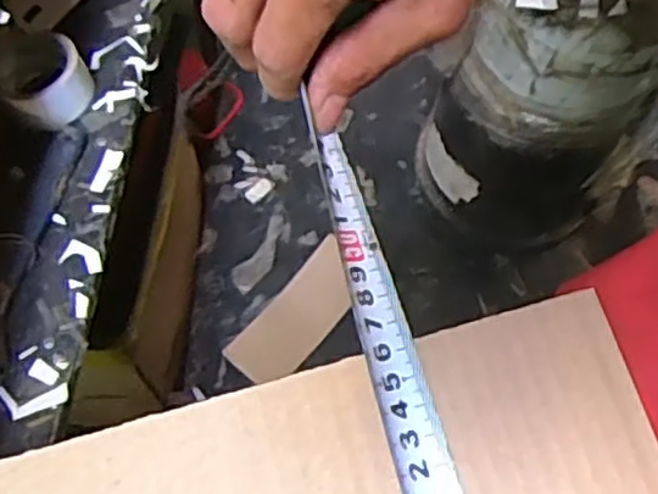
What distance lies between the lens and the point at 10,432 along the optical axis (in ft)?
2.395

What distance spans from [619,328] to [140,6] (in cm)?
72.9

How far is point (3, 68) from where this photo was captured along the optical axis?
2.827ft

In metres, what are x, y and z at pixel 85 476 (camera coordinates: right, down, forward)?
(-0.078, 0.073, 0.262)

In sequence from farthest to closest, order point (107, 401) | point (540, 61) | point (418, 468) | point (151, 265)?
point (151, 265)
point (107, 401)
point (540, 61)
point (418, 468)

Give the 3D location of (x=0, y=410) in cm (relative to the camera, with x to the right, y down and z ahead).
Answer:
(-29.5, 14.7, 74.1)

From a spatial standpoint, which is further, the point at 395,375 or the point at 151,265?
the point at 151,265

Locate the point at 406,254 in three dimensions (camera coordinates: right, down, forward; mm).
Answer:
(125, 12, 1295)

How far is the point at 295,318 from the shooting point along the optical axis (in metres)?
1.308

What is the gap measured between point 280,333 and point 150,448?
1035 millimetres

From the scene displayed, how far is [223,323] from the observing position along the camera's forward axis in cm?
129.2

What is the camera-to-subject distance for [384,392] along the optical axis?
0.882 ft

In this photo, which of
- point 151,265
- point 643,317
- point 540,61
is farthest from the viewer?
point 151,265

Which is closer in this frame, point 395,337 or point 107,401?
point 395,337

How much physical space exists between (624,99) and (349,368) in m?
0.858

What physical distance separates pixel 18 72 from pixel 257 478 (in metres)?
0.737

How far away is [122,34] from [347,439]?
0.783 meters

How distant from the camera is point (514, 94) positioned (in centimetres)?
102.9

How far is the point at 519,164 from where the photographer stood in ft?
3.996

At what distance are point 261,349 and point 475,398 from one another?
3.388 ft

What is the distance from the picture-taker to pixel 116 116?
0.896 m

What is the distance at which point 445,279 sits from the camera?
129.3cm
